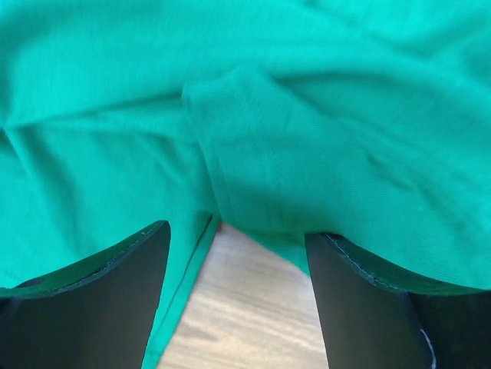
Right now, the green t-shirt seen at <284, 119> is 5.6 cm from the gripper tips.
